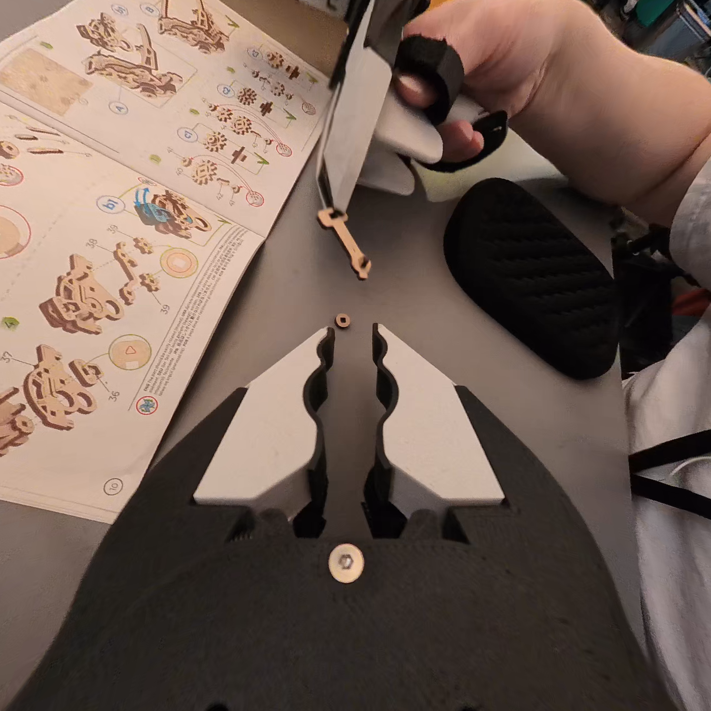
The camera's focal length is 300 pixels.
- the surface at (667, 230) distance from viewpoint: 0.53m
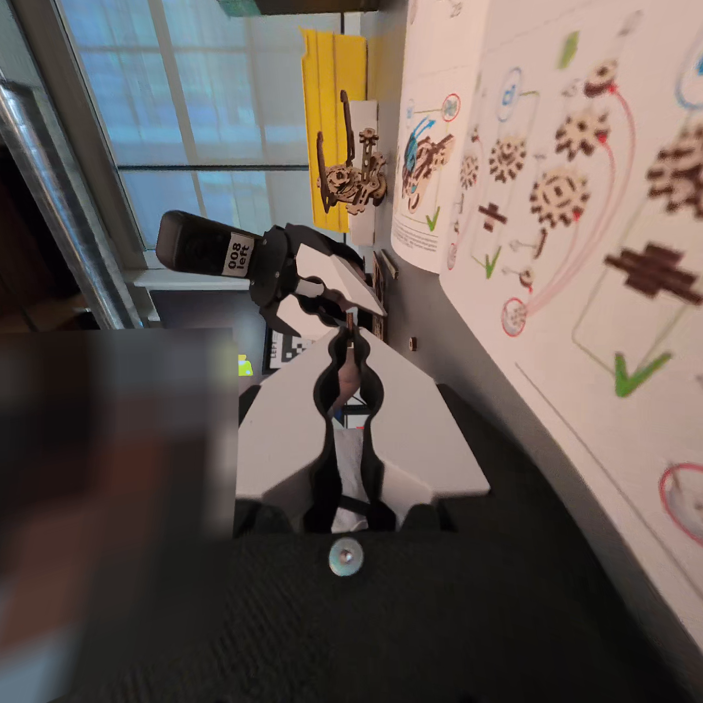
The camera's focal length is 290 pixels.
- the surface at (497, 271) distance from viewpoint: 0.08m
